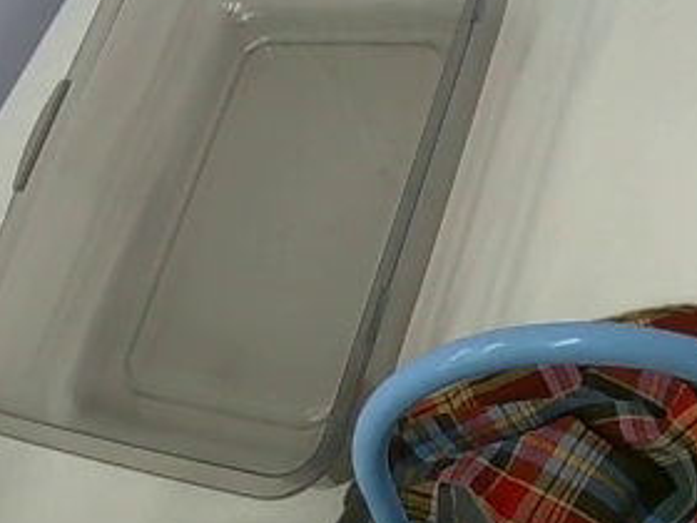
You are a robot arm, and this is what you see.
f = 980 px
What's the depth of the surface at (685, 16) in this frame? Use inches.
25.4 inches

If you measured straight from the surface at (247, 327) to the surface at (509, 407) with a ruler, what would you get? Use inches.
8.5 inches

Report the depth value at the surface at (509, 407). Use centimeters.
53.9 centimeters

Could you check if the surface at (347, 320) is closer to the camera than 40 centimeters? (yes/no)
no

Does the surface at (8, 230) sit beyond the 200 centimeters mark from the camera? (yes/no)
no

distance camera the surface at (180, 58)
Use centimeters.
79.6 centimeters

